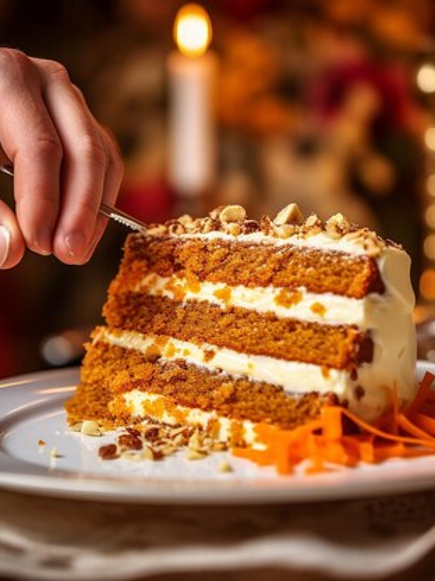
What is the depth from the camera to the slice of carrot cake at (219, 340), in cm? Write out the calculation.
Edge pixels: (91, 333), (416, 333)
True size across the line of sight ≈ 13.5 cm
Apparent size = 416 - 91 = 325 px
Focal length ≈ 1390 px
Depth = focal length × true size / apparent size = 1390 × 13.5 / 325 = 57.7 cm
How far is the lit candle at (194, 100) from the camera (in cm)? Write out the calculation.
Edge pixels: (191, 4), (191, 195)
True size across the line of sight ≈ 12.8 cm
Apparent size = 195 - 4 = 191 px
Depth = focal length × true size / apparent size = 1390 × 12.8 / 191 = 93.2 cm
